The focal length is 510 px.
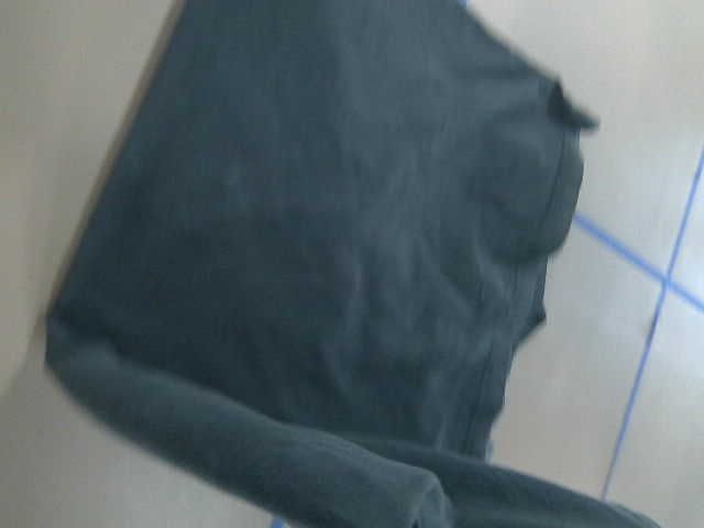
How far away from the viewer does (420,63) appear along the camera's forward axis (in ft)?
1.217

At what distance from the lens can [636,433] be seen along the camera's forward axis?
1.948 ft

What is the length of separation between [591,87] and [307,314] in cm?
35.4

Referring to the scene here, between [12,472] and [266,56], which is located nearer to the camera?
[12,472]

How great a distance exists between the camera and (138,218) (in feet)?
0.953

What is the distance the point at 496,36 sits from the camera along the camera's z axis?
16.02 inches

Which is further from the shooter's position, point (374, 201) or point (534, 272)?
point (534, 272)

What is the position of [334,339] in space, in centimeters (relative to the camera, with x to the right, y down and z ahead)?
(-1.3, 5.1, 36.3)

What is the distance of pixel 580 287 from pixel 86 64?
457 millimetres

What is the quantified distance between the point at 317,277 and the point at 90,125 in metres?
0.163

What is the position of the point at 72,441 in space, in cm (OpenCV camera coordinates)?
(-15.7, 9.8, 28.5)

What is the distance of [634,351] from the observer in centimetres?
57.2

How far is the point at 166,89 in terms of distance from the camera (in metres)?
0.290

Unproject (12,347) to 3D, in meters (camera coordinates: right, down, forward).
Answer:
(-0.179, 0.042, 0.268)

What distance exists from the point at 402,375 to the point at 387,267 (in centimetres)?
8.5

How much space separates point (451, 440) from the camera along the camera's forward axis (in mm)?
423

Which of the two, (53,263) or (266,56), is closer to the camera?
(53,263)

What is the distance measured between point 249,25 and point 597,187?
14.56 inches

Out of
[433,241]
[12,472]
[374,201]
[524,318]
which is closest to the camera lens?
[12,472]

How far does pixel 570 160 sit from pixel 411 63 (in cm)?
18.8

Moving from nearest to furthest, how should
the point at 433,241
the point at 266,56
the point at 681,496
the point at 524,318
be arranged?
the point at 266,56
the point at 433,241
the point at 524,318
the point at 681,496

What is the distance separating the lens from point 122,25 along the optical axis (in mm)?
279

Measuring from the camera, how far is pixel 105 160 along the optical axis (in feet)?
0.924
